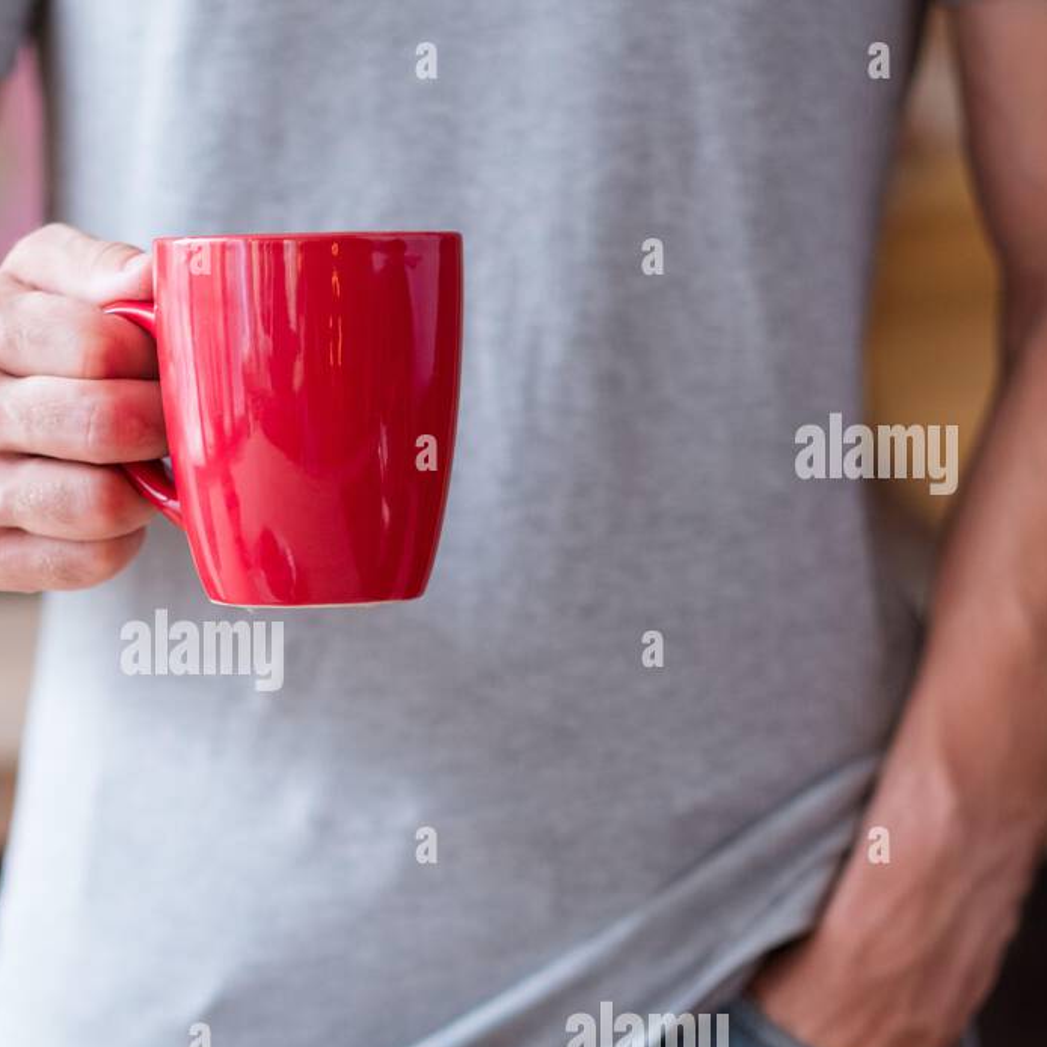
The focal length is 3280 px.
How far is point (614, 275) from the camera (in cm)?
114.6
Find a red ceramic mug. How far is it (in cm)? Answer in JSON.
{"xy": [307, 409], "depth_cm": 88.2}
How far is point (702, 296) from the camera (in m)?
1.159
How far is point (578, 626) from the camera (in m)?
1.159
